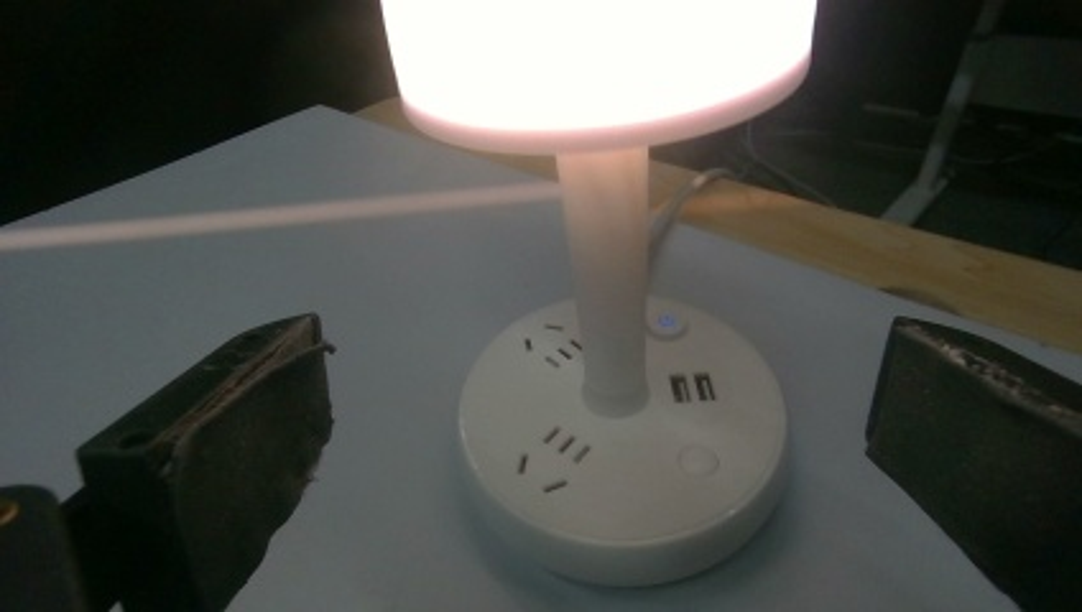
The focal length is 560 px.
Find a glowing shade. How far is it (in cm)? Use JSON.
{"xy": [534, 75], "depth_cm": 9.7}
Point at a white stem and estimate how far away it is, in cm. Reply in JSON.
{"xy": [603, 177], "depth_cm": 13.4}
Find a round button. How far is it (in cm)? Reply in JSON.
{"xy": [700, 462], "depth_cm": 17.4}
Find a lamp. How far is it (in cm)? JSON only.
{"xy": [621, 406], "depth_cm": 18.8}
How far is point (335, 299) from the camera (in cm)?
31.0
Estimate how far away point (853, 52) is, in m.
1.610
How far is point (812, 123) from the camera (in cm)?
176.4
